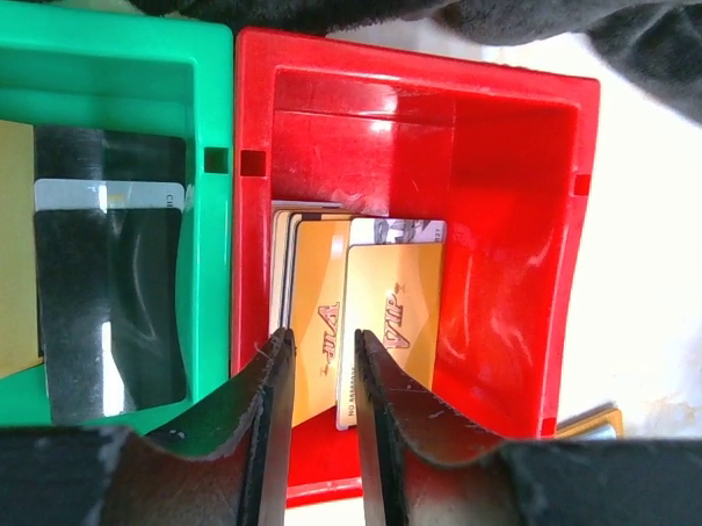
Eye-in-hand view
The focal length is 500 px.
From the jaws, how far left or right is the red bin at (399, 132)? Reply in plain English.
3.3 cm to the right to line up with the red bin at (399, 132).

What advance is still needed to bring the fingertips level with the red bin at (399, 132)? Tell me briefly.
Approx. 10.8 cm.

From the tips of the fingers, how far forward along the approach axis is the yellowish card at (320, 243)? Tell me briefly.
About 5.2 cm.

